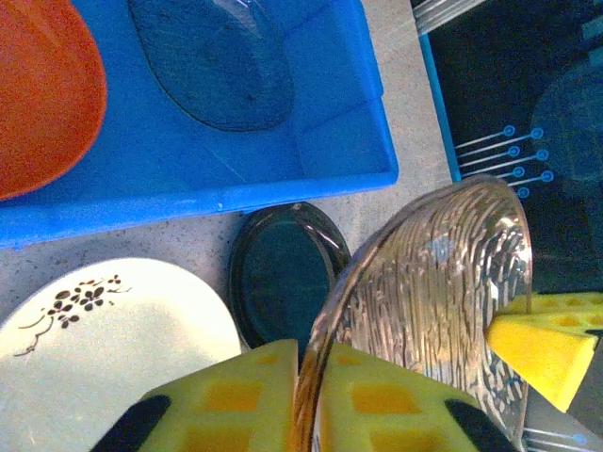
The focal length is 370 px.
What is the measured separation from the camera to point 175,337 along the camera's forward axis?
249 mm

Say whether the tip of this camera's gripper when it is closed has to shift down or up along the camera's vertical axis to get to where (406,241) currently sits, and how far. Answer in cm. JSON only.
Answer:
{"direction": "up", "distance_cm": 2.9}

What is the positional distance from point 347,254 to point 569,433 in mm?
580

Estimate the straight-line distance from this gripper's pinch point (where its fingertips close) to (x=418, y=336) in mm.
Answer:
70

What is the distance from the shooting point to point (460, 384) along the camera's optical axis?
16.1 centimetres

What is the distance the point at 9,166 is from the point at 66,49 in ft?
0.260

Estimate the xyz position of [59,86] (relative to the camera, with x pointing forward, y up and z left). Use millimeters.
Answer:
(213, 82, 142)

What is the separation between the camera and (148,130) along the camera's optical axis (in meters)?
0.258

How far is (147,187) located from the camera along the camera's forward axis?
0.824 ft

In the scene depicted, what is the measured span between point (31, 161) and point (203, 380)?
0.191 meters

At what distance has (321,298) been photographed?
1.154 feet

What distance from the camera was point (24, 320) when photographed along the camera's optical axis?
0.608ft

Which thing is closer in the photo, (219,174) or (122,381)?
(122,381)

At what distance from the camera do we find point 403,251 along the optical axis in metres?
0.129

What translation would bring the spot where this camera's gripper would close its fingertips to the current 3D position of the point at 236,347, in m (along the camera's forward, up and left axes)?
(0.171, -0.054, 0.048)

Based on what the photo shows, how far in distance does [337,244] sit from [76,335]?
0.754ft

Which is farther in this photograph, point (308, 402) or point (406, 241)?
point (406, 241)

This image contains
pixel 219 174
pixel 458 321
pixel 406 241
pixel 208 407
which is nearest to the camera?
pixel 208 407

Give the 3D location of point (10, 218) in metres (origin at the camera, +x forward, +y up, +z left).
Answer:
(0.119, 0.002, 0.095)

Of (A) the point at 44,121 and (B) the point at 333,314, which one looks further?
(A) the point at 44,121

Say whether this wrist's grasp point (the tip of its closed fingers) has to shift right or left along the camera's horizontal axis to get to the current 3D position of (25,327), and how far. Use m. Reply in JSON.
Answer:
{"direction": "left", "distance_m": 0.143}

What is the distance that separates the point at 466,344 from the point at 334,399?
0.412 ft

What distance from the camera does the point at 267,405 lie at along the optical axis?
61mm

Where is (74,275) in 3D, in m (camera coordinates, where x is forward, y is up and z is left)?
(0.202, -0.028, 0.126)

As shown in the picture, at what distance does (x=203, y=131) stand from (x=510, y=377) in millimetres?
259

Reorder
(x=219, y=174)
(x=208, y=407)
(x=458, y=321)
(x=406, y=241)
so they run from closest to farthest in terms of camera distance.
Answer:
1. (x=208, y=407)
2. (x=406, y=241)
3. (x=458, y=321)
4. (x=219, y=174)

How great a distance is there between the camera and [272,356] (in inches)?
3.15
